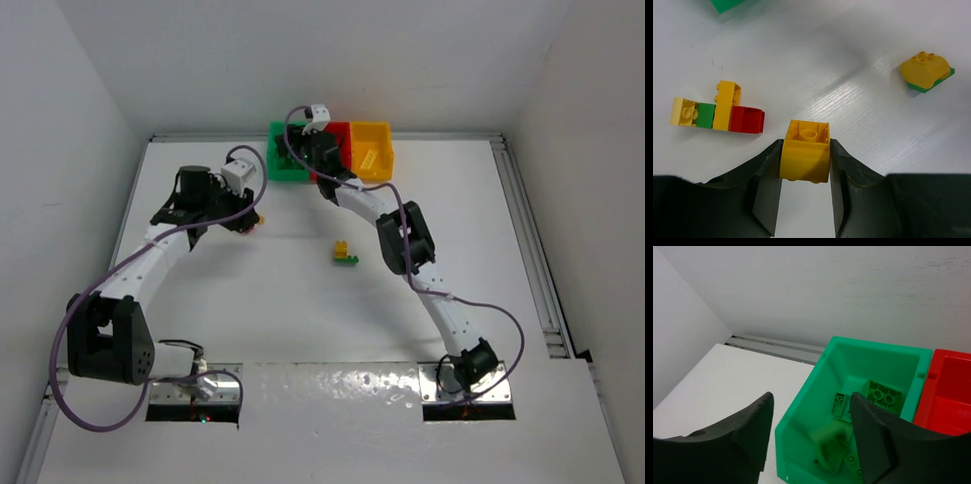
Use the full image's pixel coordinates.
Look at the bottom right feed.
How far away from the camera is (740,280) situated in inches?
15.63

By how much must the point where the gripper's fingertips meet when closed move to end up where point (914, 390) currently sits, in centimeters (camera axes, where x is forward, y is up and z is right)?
(3.0, 0.1, 9.4)

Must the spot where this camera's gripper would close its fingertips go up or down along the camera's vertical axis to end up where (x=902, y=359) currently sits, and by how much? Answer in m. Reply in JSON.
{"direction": "up", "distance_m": 0.031}

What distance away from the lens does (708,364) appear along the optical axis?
483 mm

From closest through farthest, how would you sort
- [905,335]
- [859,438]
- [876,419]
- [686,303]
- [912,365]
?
[876,419], [859,438], [912,365], [905,335], [686,303]

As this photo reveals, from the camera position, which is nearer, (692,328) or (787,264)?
(787,264)

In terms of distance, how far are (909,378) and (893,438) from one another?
0.18m

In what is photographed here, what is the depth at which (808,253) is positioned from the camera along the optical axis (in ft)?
0.90

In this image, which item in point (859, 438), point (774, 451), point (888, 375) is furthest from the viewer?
point (774, 451)

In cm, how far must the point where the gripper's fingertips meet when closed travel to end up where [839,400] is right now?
13.2

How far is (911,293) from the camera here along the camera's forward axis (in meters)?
0.24

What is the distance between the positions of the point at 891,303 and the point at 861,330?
7.9cm

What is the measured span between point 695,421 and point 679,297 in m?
0.35

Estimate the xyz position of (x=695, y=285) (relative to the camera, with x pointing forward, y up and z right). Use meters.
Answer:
(0.512, 0.215, -0.317)

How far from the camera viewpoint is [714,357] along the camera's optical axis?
494 millimetres

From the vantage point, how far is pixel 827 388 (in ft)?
0.84

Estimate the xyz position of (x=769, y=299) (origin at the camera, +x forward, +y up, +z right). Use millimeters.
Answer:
(399, 138, -92)

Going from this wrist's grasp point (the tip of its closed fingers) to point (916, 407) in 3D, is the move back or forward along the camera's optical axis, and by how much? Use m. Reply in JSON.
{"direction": "forward", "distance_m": 0.021}

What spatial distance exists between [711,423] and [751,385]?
98 millimetres

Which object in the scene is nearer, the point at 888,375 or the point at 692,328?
the point at 888,375

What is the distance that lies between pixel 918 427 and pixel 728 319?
0.60m

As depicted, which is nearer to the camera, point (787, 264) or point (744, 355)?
point (787, 264)

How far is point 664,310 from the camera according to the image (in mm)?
499

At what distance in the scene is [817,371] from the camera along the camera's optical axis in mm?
235

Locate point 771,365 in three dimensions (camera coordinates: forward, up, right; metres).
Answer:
(0.396, 0.002, -0.086)

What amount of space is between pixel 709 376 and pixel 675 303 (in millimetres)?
239

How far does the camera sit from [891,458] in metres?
0.07
